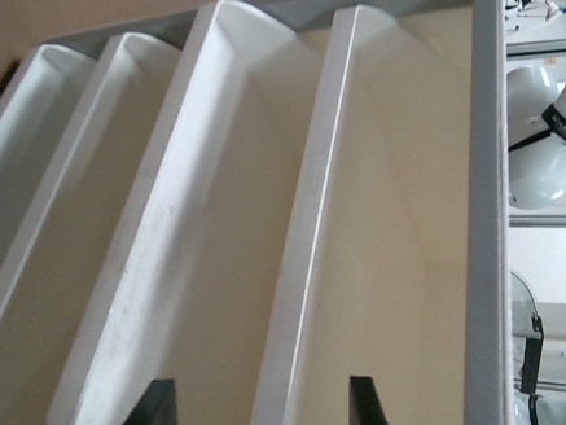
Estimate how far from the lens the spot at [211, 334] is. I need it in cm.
Roughly 21.2 centimetres from the viewpoint.
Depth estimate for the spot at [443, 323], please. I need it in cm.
21.9 centimetres, roughly.
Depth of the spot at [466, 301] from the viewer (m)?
The depth is 0.151 metres.
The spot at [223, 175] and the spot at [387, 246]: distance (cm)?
Roughly 8.6 centimetres.
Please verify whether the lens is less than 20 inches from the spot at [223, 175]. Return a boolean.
true
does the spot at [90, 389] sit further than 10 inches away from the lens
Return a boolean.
false
